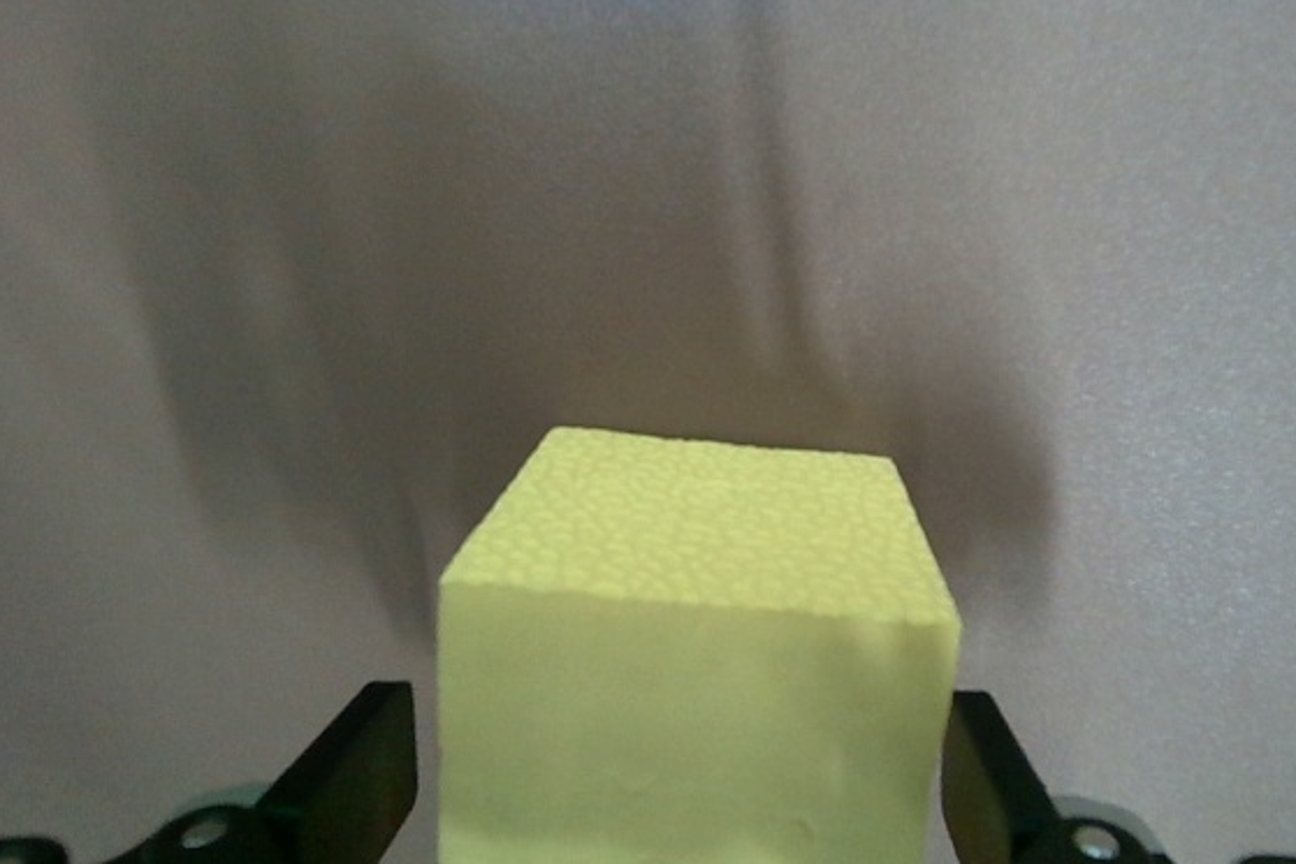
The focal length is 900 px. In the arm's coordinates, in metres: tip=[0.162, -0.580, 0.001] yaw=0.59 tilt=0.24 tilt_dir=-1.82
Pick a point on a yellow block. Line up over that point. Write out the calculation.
Yellow block: at (701, 635)
Going straight down, the gripper lands at: (692, 707)
Error right in the image ≈ 0.016 m
Error up in the image ≈ 0.048 m
Image right, in the arm's axes = (cos(yaw), sin(yaw)) = (cos(0.59), sin(0.59)) = (0.831, 0.556)
Image up, in the arm's axes = (-sin(yaw), cos(yaw)) = (-0.556, 0.831)
Move = error right × image right + error up × image up = 0.016 × (0.831, 0.556) + 0.048 × (-0.556, 0.831) = (-0.013, 0.049) m
Goal = tip + move = (0.162, -0.580) + (-0.013, 0.049) = (0.149, -0.531) m
Distance to move = √((-0.013)² + 0.049²) = 0.051 m
Lined up before moving (within 0.02 m)? 0.051 ≥ 0.02, so no
